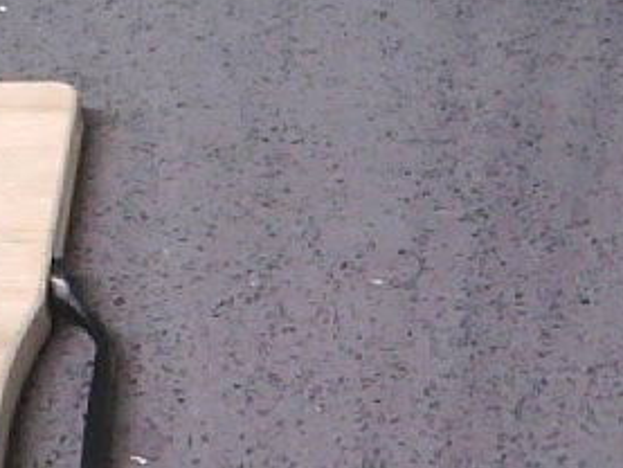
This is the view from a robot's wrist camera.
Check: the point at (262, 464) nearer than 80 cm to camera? yes
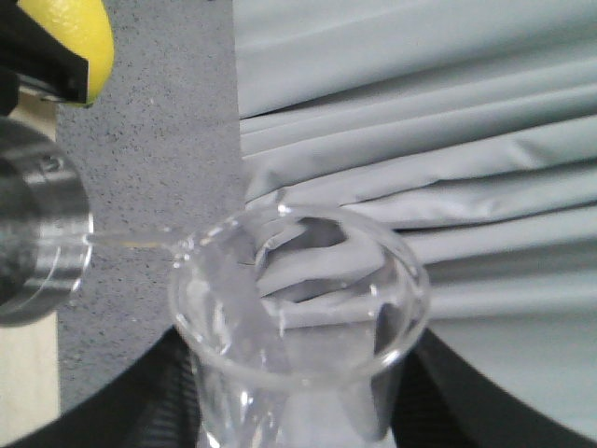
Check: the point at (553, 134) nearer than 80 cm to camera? yes
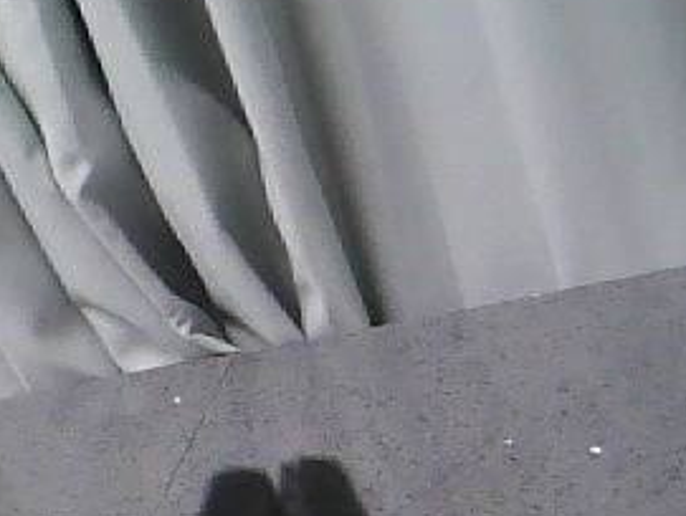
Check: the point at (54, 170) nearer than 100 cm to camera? yes
